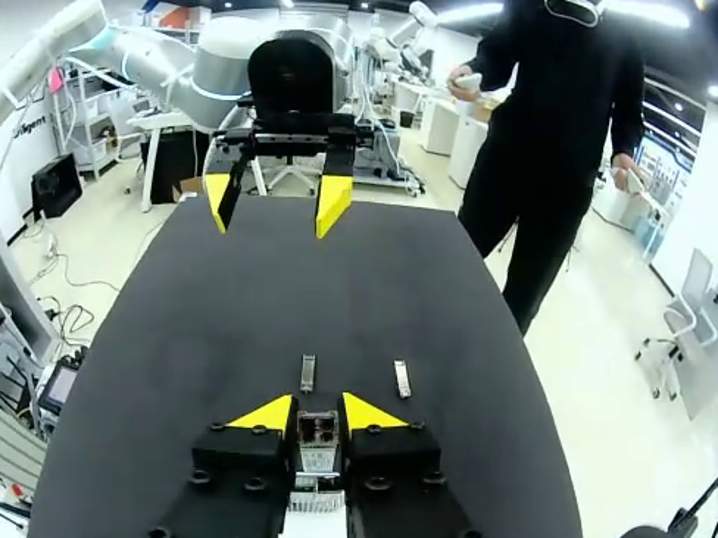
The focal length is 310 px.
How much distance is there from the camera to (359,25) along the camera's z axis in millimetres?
4071

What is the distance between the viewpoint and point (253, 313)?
1.402 ft

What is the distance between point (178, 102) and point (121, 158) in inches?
109.17

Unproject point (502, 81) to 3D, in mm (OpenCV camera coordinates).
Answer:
(440, -561, 735)

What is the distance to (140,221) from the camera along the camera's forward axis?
194.8cm

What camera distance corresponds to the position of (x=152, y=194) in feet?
7.001

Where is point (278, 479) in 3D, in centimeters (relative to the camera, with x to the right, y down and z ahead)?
(-1.9, 5.2, 6.2)

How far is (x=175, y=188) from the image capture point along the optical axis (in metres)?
2.060

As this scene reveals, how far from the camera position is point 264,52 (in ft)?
0.604

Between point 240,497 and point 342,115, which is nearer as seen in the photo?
point 240,497

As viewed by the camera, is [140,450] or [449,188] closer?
[140,450]

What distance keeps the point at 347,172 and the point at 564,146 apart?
31.90 inches

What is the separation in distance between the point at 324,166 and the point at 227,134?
3.76 inches

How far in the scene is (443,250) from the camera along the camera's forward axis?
61.2 centimetres

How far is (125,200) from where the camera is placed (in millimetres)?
2173

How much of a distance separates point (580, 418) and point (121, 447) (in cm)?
172.9

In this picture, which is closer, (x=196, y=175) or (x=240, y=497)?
(x=240, y=497)
